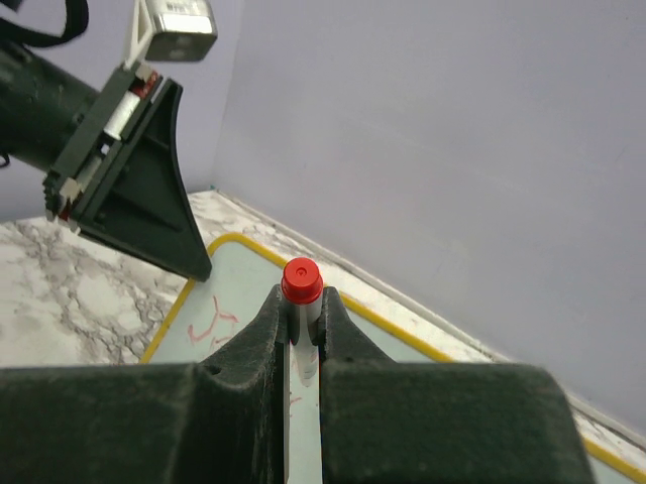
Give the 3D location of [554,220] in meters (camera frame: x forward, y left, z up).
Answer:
(0.549, -0.320, 0.035)

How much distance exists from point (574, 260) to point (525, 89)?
24.7cm

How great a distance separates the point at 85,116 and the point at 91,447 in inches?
8.59

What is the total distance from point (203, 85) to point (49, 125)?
1.922ft

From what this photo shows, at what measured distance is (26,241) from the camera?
1.625 ft

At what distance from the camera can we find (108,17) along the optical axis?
0.546 metres

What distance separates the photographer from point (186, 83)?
70.3cm

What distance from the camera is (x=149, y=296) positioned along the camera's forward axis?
18.85 inches

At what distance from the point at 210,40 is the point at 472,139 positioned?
1.440 feet

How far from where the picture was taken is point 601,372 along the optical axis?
560 mm

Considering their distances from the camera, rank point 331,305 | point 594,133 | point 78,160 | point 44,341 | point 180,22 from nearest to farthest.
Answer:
point 331,305, point 78,160, point 180,22, point 44,341, point 594,133

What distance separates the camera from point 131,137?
220mm

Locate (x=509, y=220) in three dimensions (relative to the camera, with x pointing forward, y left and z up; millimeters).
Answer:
(580, -270, 36)

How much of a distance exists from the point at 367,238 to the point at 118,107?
52.8 cm

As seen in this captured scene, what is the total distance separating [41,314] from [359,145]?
1.656ft

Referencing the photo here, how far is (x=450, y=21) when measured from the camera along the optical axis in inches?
22.10

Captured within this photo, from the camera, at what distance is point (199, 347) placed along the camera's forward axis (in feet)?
0.841

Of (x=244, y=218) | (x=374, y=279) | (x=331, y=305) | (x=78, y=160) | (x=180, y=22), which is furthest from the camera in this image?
(x=244, y=218)

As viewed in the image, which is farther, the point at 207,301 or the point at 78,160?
the point at 207,301

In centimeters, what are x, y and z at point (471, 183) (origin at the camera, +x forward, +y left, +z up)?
(59.6, -22.0, 9.4)

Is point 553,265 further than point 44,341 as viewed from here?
Yes

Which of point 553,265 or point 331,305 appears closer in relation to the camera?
point 331,305

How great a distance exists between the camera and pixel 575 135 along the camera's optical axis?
515mm
